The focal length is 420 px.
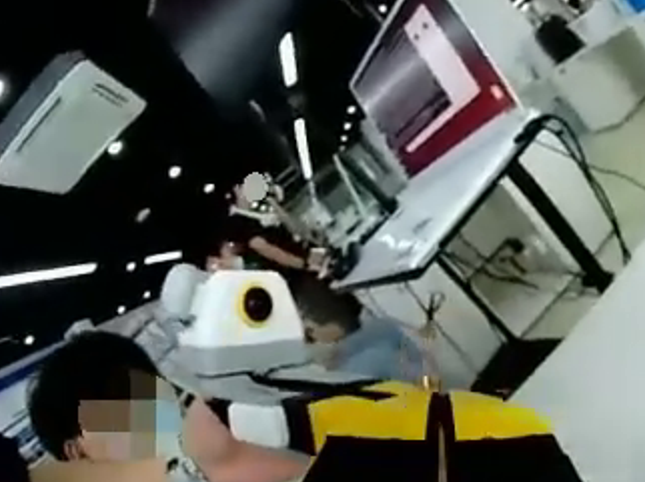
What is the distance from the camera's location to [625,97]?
105.51 inches

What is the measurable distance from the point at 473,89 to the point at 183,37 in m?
0.60

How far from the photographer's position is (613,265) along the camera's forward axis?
1.54 meters

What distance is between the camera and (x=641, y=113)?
8.452ft

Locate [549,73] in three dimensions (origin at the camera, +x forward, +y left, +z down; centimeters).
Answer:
(310.2, -192.8, -148.9)

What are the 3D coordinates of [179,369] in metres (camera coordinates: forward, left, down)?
(0.262, 0.099, 0.083)

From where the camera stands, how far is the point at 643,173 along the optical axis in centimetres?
191.5

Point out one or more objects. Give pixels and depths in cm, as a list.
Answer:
- big red-screened monitor [433, 57]: 53.1 cm

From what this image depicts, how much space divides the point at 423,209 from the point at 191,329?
0.36 m

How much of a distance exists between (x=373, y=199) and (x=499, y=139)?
1004mm

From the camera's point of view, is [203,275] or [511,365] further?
[511,365]

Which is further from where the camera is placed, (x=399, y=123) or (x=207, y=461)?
(x=399, y=123)

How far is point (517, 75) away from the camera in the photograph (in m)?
3.57

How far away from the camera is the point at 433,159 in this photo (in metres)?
0.66

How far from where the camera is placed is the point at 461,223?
402mm

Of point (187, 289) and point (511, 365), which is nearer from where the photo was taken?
point (187, 289)

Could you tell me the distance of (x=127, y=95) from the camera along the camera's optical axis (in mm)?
2491

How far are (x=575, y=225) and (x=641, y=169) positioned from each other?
0.80 meters
